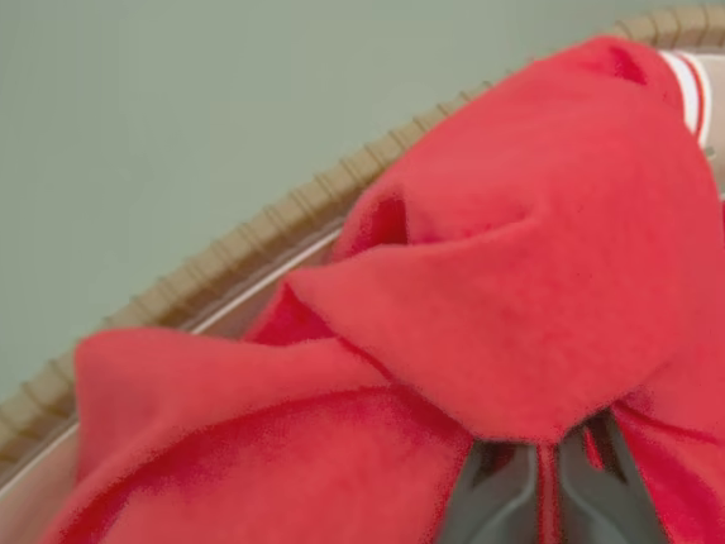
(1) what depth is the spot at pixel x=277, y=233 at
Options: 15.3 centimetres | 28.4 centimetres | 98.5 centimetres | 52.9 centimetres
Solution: 15.3 centimetres
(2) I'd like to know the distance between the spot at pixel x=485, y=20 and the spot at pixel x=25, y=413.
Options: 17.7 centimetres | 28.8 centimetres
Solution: 28.8 centimetres
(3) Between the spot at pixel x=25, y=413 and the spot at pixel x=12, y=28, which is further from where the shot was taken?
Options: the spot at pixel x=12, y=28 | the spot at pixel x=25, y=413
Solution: the spot at pixel x=12, y=28
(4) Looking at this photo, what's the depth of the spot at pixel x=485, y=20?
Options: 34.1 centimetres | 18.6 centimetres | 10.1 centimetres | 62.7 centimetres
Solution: 34.1 centimetres
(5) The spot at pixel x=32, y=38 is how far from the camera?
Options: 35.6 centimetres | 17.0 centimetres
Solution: 35.6 centimetres
